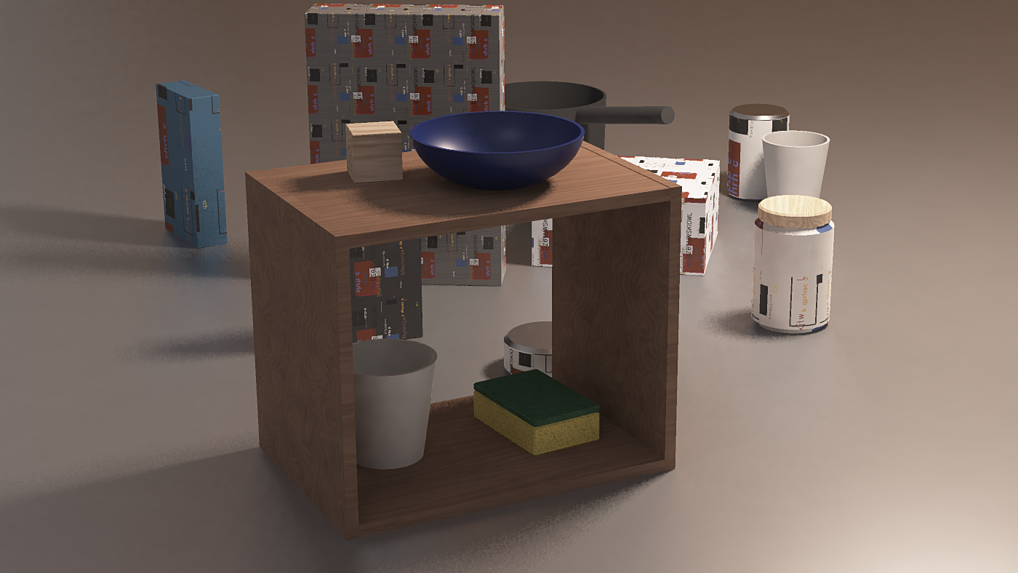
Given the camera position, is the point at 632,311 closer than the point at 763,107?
Yes

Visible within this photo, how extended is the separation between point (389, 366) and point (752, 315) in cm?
47.2

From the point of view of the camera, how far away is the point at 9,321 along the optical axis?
196.0 cm

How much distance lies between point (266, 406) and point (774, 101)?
1.46m

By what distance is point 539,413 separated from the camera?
63.15 inches

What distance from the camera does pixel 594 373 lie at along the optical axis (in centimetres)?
168.6

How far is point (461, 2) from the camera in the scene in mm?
3695

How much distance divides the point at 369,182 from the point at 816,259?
1.798 ft

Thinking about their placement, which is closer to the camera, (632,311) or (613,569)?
(613,569)

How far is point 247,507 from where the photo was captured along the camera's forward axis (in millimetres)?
1534

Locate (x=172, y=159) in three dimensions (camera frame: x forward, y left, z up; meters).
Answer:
(2.208, 0.392, 0.148)

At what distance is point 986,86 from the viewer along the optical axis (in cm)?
296.5

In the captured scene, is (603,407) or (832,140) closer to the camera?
(603,407)

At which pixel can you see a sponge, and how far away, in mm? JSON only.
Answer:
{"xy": [536, 411], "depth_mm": 1607}

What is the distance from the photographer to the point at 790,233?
1874 mm

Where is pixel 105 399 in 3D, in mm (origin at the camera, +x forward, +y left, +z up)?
(1755, 374, -105)

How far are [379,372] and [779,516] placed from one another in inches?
14.22

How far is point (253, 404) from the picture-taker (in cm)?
174.1
